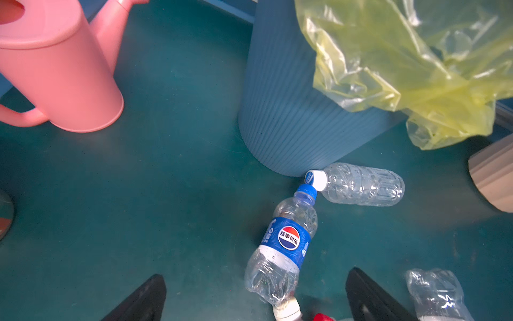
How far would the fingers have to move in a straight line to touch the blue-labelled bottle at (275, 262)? about 11.8 cm
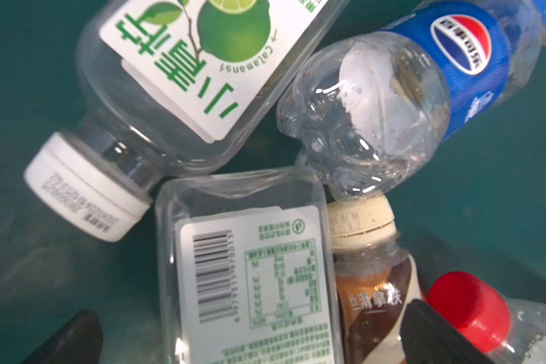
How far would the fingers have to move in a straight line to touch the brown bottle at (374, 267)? about 7.0 cm
